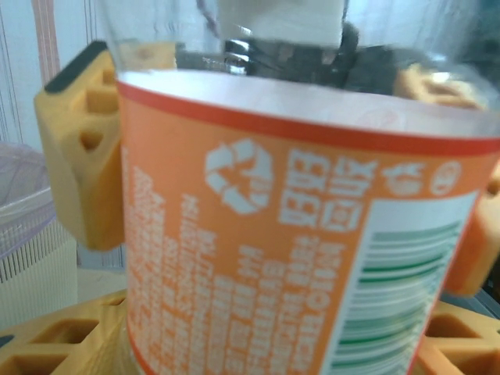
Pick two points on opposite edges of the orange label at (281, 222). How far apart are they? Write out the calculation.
Actual size ~ 6.4 cm
Opposite edges: (124, 222), (467, 222)
Apparent size = 467 - 124 = 343 px
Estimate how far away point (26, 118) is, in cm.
61.7
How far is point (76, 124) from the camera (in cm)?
6.1
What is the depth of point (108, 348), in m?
0.061
